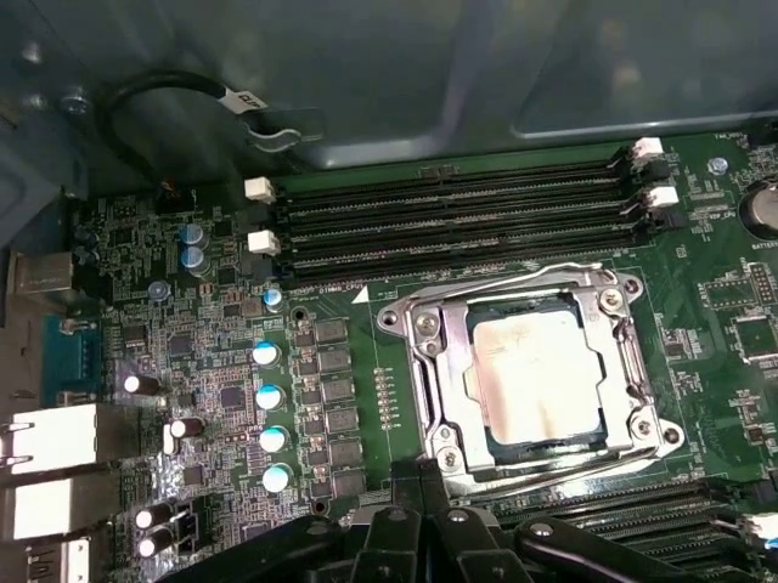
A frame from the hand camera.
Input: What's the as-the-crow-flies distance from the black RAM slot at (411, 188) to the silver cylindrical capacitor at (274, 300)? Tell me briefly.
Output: Somewhere around 2.7 inches.
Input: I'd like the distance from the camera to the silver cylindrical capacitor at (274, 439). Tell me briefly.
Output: 6.1 inches, roughly.
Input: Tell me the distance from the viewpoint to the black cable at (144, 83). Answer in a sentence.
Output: I'd estimate 5.1 inches.
